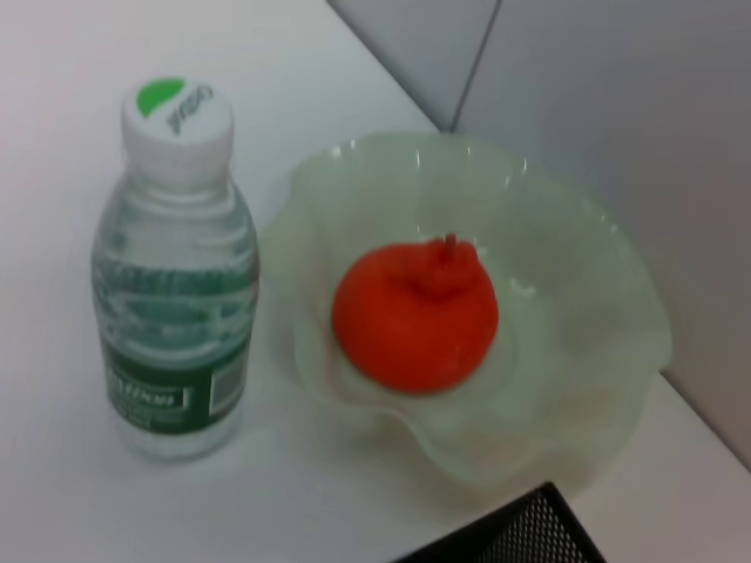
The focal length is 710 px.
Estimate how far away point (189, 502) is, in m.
0.32
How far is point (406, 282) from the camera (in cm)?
34.9
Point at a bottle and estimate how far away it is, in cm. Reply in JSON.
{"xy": [176, 246], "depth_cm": 23.2}
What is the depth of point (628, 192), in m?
0.41
